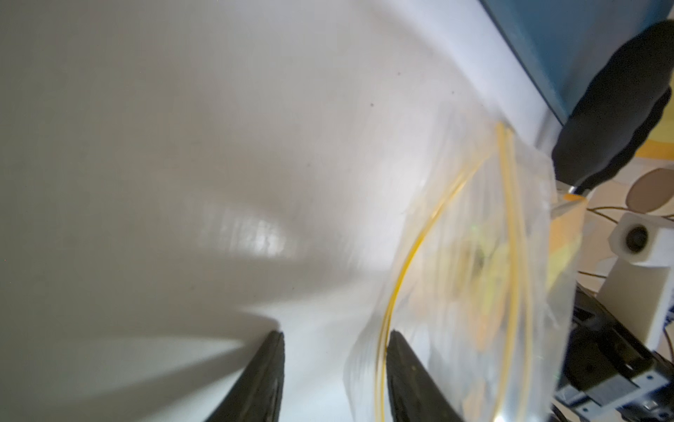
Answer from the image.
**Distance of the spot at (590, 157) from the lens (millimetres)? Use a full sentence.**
The distance from the camera to the spot at (590, 157) is 166 mm.

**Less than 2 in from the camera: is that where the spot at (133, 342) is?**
No

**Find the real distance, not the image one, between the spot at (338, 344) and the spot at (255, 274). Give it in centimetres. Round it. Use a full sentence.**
The actual distance between the spot at (338, 344) and the spot at (255, 274) is close to 7 cm.

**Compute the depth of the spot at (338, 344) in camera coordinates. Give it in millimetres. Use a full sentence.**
From where the picture was taken, the spot at (338, 344) is about 122 mm away.

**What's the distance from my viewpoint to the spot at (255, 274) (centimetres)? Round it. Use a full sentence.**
The spot at (255, 274) sits 8 cm from the camera.

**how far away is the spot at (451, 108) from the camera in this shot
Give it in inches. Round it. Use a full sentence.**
The spot at (451, 108) appears at a camera distance of 4 in.

